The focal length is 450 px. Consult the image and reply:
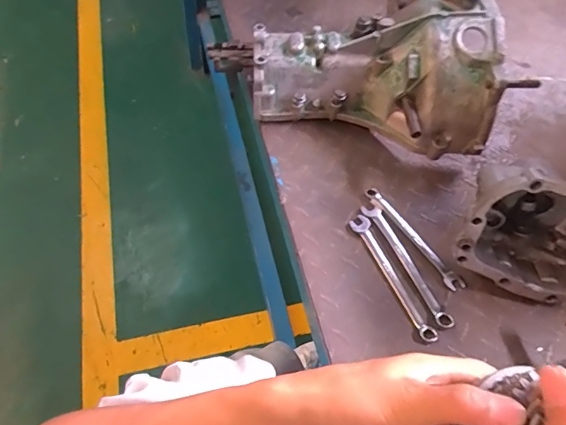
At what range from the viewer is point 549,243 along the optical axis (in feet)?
1.806

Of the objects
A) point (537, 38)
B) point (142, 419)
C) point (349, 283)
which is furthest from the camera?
point (537, 38)

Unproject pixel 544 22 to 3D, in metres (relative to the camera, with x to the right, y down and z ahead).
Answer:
(0.453, -0.330, 0.824)

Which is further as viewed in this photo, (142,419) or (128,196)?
(128,196)

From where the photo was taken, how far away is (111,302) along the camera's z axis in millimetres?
1170

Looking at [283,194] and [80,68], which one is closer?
[283,194]

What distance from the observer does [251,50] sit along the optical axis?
61.0 cm

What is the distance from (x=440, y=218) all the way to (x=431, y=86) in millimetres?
161

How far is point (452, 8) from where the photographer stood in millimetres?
569

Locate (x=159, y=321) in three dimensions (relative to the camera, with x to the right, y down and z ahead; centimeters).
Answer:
(-32.3, 28.4, 115.3)

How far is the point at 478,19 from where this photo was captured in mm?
558

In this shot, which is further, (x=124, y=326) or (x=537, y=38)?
(x=124, y=326)

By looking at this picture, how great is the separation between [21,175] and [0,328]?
48.6 cm

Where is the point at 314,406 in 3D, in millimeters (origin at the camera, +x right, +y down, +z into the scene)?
(19, 117, 276)

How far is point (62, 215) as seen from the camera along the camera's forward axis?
1345mm

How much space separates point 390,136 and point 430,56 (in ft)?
0.375

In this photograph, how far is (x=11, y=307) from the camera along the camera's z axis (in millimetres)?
1226

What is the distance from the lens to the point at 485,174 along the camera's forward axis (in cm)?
49.6

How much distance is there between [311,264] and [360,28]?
0.322 meters

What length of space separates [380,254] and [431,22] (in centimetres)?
28.7

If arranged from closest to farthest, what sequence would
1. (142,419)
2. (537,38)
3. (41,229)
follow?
1. (142,419)
2. (537,38)
3. (41,229)

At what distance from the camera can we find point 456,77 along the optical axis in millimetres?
557

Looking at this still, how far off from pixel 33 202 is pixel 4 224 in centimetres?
10.9
